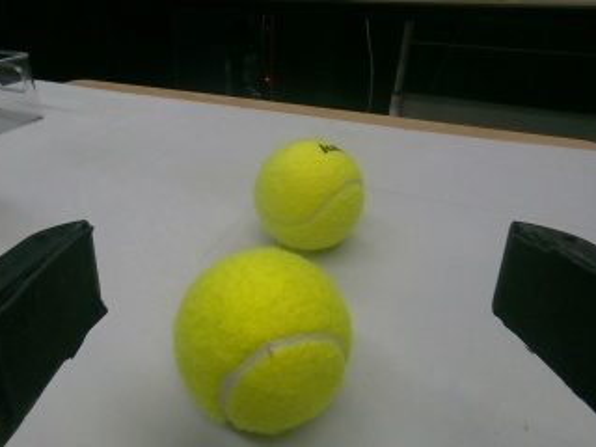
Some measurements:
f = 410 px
Checking the surface at (498, 427) against the surface at (470, 94), the farther from the camera turns out to be the surface at (470, 94).
Of the surface at (531, 203) and the surface at (190, 339), the one in front from the camera's view is the surface at (190, 339).
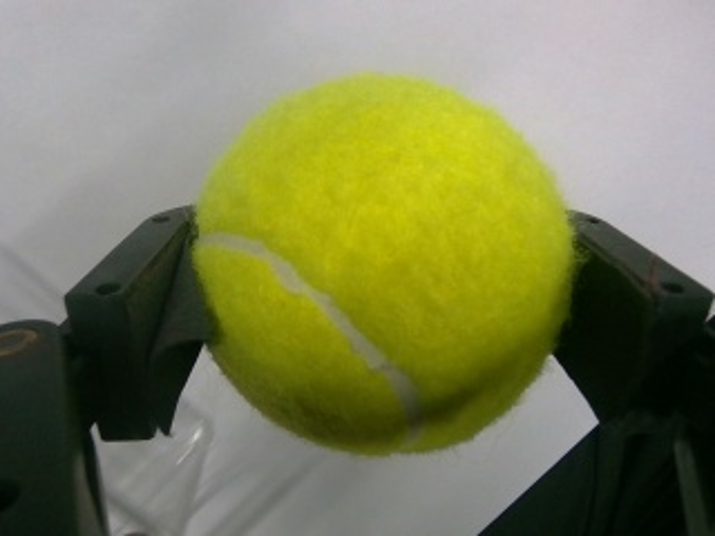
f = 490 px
Checking the surface at (139, 137) against the yellow tennis ball @ (383, 257), the farther from the camera turns out to be the surface at (139, 137).
Of the surface at (662, 159) and the surface at (148, 126), the one in front from the camera's view is the surface at (148, 126).
